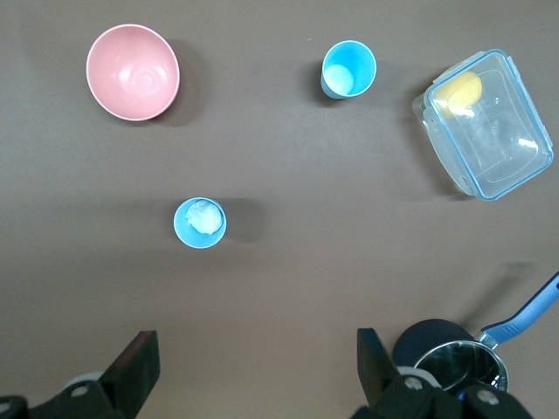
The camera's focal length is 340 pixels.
**Say the pink bowl at pixel (133, 65) is blown rightward. Does it drift toward the middle or the edge of the image?
A: the middle
B: the edge**
A

**Would the centre of the photo get closer to the pink bowl at pixel (133, 65) if the pink bowl at pixel (133, 65) were nudged slightly rightward?
A: no
B: yes**
B

